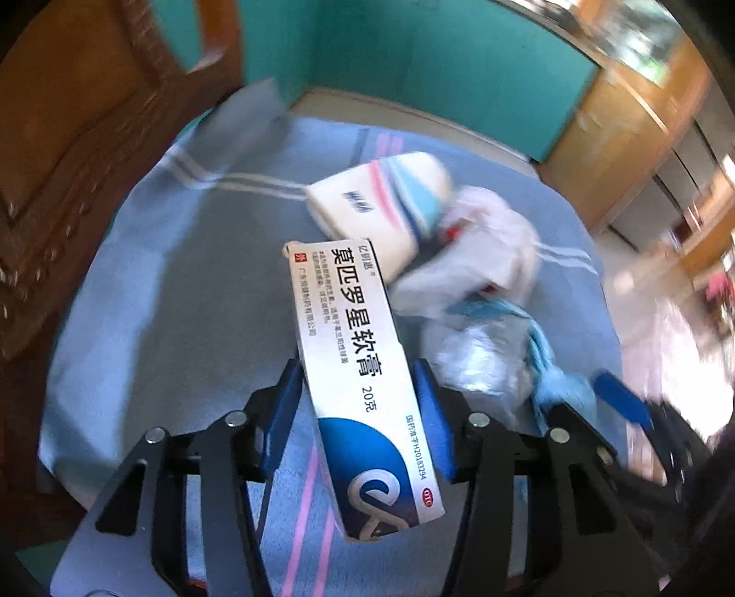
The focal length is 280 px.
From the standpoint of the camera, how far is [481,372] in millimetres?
104

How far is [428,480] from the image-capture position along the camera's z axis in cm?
8.3

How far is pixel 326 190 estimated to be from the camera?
0.538 feet

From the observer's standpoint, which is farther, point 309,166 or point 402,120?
point 402,120

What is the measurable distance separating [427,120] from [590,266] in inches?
50.37

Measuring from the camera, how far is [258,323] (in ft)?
0.493

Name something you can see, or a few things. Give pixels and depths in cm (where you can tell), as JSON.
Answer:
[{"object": "paper cup", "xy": [381, 202], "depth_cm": 16.2}, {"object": "blue tablecloth", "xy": [183, 321], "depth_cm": 14.3}, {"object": "clear wrapper", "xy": [477, 358]}, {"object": "white plastic bag", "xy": [483, 248], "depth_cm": 13.4}]

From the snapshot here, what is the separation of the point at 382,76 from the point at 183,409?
1428 mm

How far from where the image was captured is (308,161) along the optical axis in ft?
0.713

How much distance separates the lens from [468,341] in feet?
0.362

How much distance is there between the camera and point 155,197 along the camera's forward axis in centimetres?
17.6

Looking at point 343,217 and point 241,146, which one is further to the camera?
point 241,146

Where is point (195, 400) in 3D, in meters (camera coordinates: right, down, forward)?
(-0.085, 0.055, 0.124)

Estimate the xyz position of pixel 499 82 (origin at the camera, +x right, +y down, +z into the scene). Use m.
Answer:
(0.652, -0.974, 0.882)

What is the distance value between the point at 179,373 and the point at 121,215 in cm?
13.8

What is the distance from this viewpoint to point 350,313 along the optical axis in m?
0.105

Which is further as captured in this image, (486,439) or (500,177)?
(500,177)

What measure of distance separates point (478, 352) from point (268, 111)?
11.23 inches
